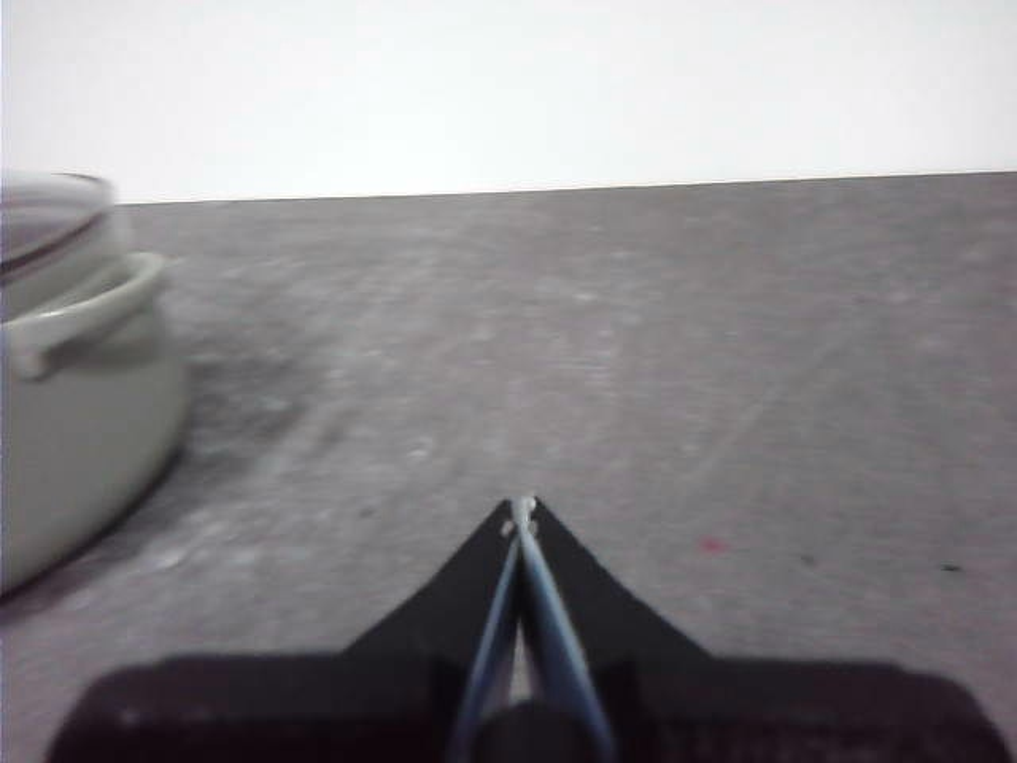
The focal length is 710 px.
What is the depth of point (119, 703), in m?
0.052
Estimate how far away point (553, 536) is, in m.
0.110
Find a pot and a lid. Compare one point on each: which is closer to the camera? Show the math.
Pot: at (92, 366), depth ≈ 30.3 cm
Lid: at (43, 207), depth ≈ 38.3 cm
Compare the depths: 30.3 < 38.3
Closer: pot
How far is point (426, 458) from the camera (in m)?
0.376
